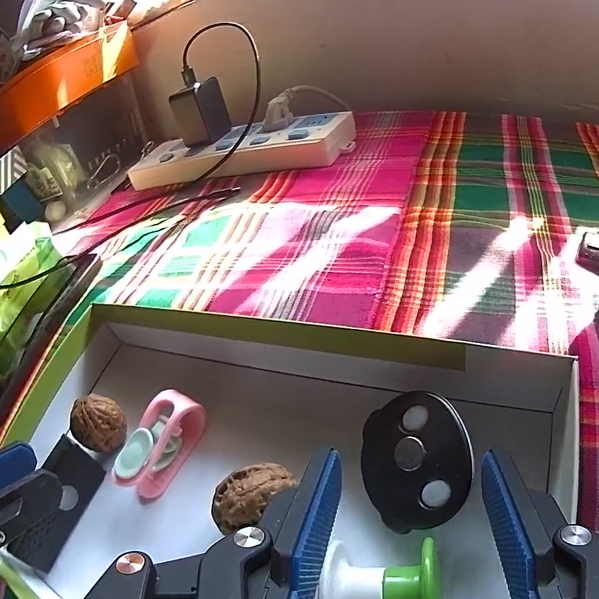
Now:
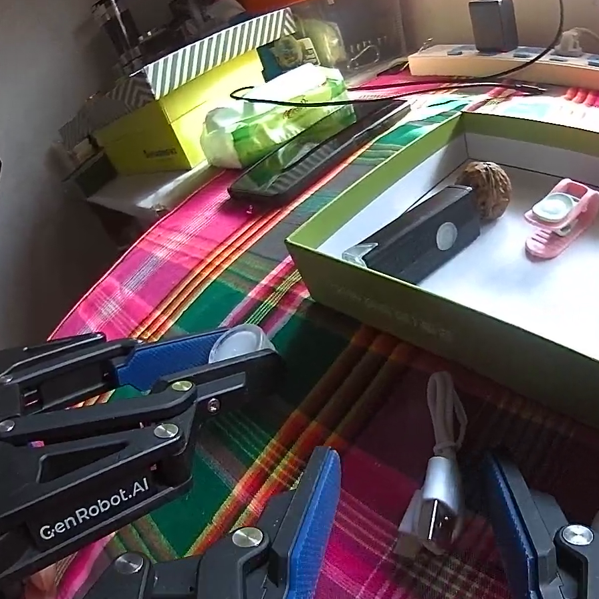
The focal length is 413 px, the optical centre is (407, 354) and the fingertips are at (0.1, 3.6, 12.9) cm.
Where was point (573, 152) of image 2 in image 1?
[189, 334]
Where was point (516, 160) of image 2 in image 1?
[152, 342]
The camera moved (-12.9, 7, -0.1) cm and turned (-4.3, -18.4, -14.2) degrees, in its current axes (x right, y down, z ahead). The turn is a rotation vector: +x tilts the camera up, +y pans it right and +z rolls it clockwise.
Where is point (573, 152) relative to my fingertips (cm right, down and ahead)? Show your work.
Same point in image 1: (189, 334)
Lens distortion: too large to triangulate
Depth ≈ 19.5 cm
Right of the camera ≈ 9.2 cm
Down from the camera ≈ -11.2 cm
From the fingertips = (right, down, depth) - fingertips = (9.2, -11.2, 19.5) - (0.1, 3.6, 12.9) = (9.1, -14.8, 6.6) cm
Is that point where the fingertips would close? no
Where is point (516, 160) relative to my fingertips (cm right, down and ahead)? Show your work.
Same point in image 1: (152, 342)
Lens distortion: too large to triangulate
Depth ≈ 22.2 cm
Right of the camera ≈ 6.6 cm
Down from the camera ≈ -11.7 cm
From the fingertips = (right, down, depth) - fingertips = (6.6, -11.7, 22.2) - (0.1, 3.6, 12.9) = (6.5, -15.3, 9.3) cm
Is that point where the fingertips would close? no
